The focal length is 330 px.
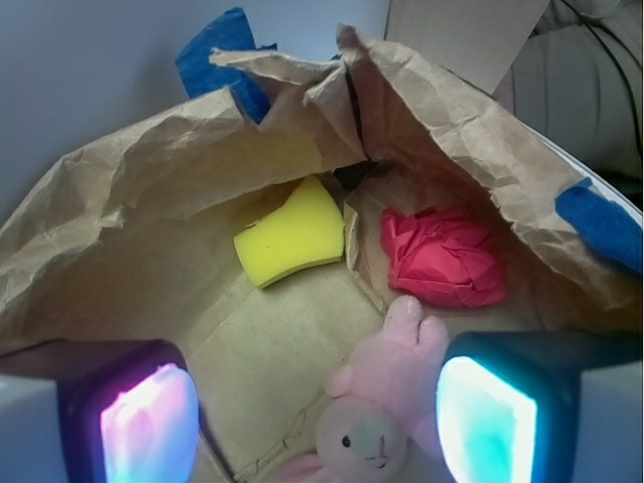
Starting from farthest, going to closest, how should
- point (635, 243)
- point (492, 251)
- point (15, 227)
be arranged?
point (492, 251)
point (15, 227)
point (635, 243)

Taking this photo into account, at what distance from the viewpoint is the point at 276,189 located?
0.170 metres

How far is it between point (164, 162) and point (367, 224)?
0.363 feet

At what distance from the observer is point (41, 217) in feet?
0.351

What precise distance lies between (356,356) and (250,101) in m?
0.114

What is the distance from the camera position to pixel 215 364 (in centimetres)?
16.9

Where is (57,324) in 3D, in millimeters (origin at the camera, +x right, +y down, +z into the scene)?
(-98, 31, 125)

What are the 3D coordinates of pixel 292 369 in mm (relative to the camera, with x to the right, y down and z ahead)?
(-7, 62, 167)

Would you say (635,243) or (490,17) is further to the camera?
(490,17)

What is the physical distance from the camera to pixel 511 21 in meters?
0.150

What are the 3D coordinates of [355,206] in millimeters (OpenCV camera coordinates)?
(28, -22, 186)

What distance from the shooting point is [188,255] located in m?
0.165

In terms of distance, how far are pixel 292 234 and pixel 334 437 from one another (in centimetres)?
9.0

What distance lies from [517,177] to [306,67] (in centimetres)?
7.0

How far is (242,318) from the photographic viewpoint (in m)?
0.177

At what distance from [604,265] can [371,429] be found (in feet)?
0.309

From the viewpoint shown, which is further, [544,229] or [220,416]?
[220,416]

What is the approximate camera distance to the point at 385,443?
0.122 metres

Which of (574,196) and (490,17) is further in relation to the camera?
(490,17)

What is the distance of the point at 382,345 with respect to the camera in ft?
0.467

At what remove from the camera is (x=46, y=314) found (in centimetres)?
11.7

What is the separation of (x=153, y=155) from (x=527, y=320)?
189 mm

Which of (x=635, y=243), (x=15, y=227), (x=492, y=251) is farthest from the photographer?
(x=492, y=251)
